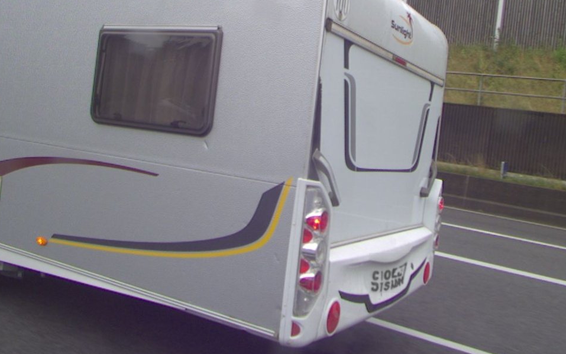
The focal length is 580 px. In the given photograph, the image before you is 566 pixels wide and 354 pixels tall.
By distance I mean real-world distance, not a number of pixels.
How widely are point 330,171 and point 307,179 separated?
0.42 feet

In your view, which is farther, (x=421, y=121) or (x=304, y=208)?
(x=304, y=208)

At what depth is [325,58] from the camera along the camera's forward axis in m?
2.92

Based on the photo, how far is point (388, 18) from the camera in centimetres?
262

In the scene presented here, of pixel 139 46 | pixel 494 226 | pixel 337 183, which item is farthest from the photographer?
pixel 139 46

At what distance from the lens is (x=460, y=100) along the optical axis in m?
2.48

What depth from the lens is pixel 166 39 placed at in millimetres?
3299

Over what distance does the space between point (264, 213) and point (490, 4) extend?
1422 millimetres

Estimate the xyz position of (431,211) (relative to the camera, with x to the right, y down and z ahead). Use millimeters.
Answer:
(646, 141, 2549)

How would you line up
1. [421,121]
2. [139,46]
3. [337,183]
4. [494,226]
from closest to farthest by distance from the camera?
[494,226] → [421,121] → [337,183] → [139,46]

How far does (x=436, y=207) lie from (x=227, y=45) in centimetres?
139

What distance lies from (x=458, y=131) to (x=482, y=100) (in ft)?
0.53

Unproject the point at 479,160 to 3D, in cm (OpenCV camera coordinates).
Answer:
(82, -7, 243)

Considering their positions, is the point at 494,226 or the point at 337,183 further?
the point at 337,183

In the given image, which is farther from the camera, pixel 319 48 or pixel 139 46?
pixel 139 46

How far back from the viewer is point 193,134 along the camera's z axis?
3.23 m

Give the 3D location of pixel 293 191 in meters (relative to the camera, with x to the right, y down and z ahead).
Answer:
(0.05, 0.07, 2.87)

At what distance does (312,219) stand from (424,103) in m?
0.75

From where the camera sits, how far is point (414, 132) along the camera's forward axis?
102 inches

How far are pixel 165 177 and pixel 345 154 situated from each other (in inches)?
41.3

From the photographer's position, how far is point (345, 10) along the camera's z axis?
8.92 ft

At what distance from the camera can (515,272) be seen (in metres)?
8.16

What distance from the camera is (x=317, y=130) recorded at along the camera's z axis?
292 centimetres
